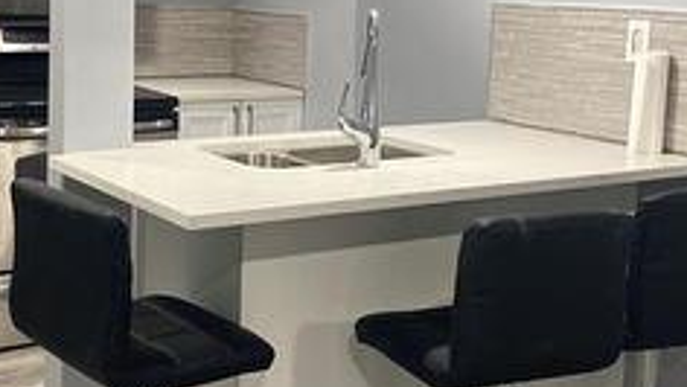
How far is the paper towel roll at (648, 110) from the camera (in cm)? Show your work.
Opposite edges: (652, 50), (644, 157)
Physical size ≈ 32.7 cm
Apparent size = √((652 − 644)² + (157 − 50)²) = 107 px
Focal length ≈ 1100 px
Distance = focal length × physical size ÷ apparent size = 1100 × 32.7 ÷ 107 = 336.2 cm
